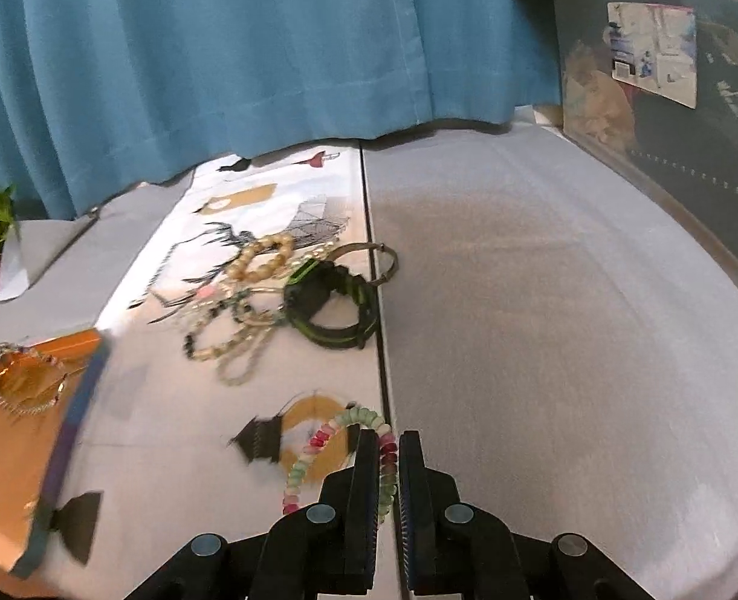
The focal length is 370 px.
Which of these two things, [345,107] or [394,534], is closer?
[394,534]

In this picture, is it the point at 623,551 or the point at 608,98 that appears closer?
the point at 623,551

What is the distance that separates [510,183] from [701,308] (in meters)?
0.26

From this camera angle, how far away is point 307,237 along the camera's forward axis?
37.1 centimetres

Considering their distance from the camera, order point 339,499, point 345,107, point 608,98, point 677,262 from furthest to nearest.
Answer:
point 345,107
point 608,98
point 677,262
point 339,499

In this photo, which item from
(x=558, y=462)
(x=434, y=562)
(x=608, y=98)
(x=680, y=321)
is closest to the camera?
(x=434, y=562)

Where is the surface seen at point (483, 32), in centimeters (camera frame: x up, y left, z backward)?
(41.2, -16.4, -43.7)

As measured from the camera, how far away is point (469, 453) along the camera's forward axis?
17.6cm

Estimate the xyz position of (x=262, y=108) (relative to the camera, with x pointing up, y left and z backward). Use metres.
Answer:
(0.306, 0.170, -0.518)

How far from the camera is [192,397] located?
234 millimetres

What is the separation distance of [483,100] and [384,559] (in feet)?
1.99

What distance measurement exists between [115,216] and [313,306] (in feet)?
1.98

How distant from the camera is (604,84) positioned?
0.37 meters

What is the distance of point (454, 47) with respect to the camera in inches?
18.52

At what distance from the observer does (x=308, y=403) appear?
217mm

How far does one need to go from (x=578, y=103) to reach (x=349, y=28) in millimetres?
366

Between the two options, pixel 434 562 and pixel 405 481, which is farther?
pixel 405 481

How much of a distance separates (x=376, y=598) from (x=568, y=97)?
69.3 cm

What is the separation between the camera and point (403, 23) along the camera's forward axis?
423mm

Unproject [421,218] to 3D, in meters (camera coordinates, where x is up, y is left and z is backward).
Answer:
(0.082, -0.052, -0.364)

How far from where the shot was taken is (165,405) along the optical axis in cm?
23.1

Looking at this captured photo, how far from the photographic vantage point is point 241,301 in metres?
0.31

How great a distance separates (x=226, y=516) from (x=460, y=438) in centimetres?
13.6
